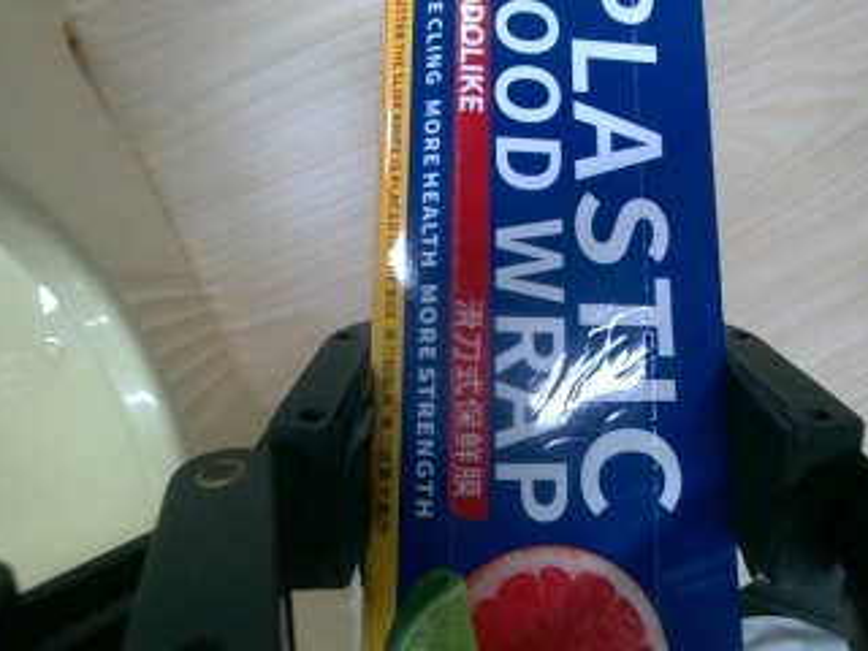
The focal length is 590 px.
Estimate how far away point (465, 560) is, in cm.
8.2
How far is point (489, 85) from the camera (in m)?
0.100
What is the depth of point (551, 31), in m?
0.105
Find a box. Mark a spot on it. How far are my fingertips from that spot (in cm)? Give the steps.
Where the fingertips would meet: at (527, 364), depth ≈ 11.4 cm
Box: at (551, 538), depth ≈ 8.4 cm
Ahead = object depth - fingertip depth = 8.4 - 11.4 = -3.0 cm
Right of the fingertips ≈ 0.1 cm
Down from the fingertips ≈ 2.3 cm
Distance = √(ahead² + right² + down²) = √((-3.0)² + 0.1² + 2.3²) = 3.8 cm
